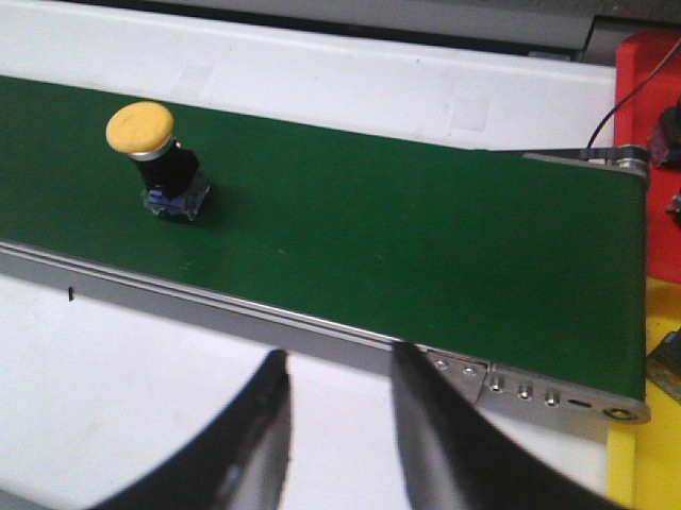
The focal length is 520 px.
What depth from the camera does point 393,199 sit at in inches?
13.52

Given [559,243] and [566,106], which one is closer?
[559,243]

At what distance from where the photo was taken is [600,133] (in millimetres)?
441

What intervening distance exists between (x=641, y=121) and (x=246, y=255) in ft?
1.155

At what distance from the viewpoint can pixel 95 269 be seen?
13.33 inches

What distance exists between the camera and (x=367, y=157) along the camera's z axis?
0.365 m

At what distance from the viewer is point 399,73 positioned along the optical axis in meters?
0.511

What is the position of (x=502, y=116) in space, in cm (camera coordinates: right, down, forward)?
(14.7, -11.2, 46.8)

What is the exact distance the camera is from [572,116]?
460mm

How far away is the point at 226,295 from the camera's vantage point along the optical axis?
1.037 feet

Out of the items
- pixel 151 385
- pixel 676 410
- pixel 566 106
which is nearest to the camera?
pixel 676 410

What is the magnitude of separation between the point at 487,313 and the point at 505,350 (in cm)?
2.2

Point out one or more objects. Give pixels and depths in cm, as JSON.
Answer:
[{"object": "yellow tray", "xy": [641, 469], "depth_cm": 30.7}]

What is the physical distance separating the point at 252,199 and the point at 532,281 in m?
0.184

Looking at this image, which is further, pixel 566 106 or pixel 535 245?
pixel 566 106

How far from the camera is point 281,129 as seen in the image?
15.23 inches

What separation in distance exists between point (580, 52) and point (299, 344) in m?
0.381

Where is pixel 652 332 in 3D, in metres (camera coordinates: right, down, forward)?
(0.208, 0.059, 0.349)
